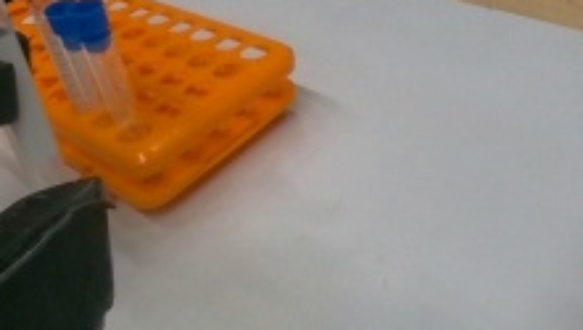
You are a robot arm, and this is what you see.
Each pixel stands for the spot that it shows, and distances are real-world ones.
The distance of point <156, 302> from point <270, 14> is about 0.281m.
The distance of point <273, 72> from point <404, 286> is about 0.143m.
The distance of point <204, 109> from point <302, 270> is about 0.098m.
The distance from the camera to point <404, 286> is 0.259m.
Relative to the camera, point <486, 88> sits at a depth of 0.359m.
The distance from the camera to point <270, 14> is 0.476m.
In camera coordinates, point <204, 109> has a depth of 0.303m.
